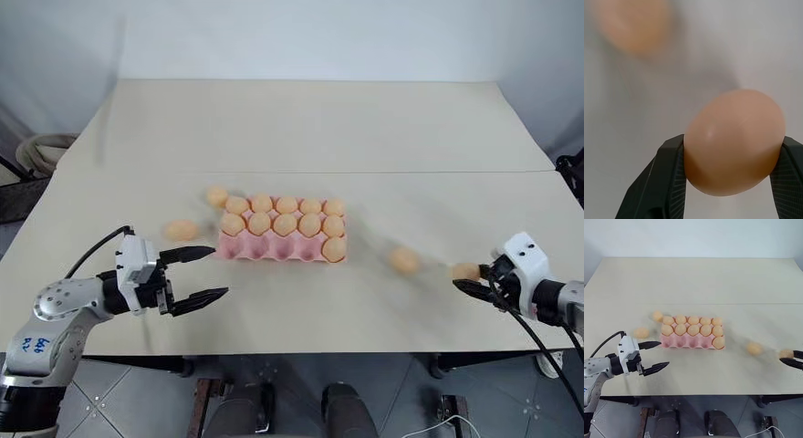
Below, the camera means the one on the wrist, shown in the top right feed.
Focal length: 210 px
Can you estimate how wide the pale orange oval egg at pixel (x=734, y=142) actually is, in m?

about 0.037 m

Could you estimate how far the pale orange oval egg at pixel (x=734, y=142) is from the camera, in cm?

about 7.4 cm

